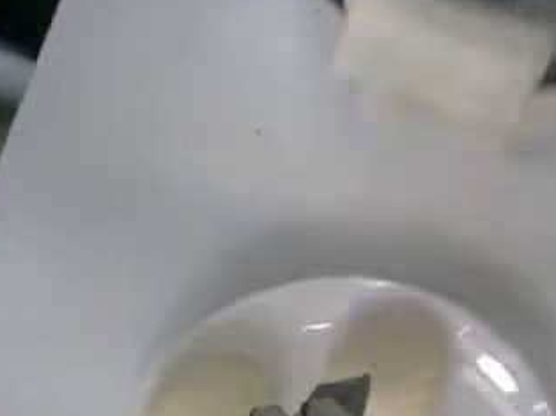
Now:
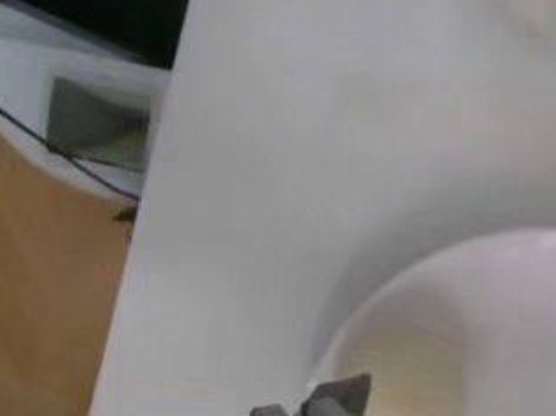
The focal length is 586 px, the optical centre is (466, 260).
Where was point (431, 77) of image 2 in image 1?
[279, 127]
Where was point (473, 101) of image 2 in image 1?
[316, 153]
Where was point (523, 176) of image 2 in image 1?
[355, 225]
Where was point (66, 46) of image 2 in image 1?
out of view
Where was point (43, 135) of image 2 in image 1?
out of view
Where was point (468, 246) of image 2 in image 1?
[292, 287]
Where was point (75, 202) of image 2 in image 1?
out of view
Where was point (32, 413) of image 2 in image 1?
out of view
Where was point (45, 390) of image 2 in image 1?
out of view
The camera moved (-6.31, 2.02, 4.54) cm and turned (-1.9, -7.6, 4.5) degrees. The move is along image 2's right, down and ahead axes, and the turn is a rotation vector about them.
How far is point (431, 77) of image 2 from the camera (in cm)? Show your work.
In image 1: (279, 127)
Lens distortion: small
Without the rotation = (279, 127) rotated by (1.9, 7.6, -4.5) degrees = (350, 123)
Shift in x = 350 − 431 = -81 px
Pixels from centre = 350 − 466 = -116 px
Depth = (focal length × move right − pixels from centre × move ahead) / shift = (586 × (-6.31) − (-116) × 4.54) / (-81) = (-3697.66 − (-526.64)) / (-81) = -3171.02 / (-81) = 39.1 cm
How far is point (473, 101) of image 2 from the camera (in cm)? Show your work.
In image 1: (316, 153)
Lens distortion: small
Without the rotation = (316, 153) rotated by (1.9, 7.6, -4.5) degrees = (387, 145)
Shift in x = 387 − 473 = -86 px
Pixels from centre = 387 − 466 = -79 px
Depth = (focal length × move right − pixels from centre × move ahead) / shift = (586 × (-6.31) − (-79) × 4.54) / (-86) = (-3697.66 − (-358.66)) / (-86) = -3339 / (-86) = 38.8 cm
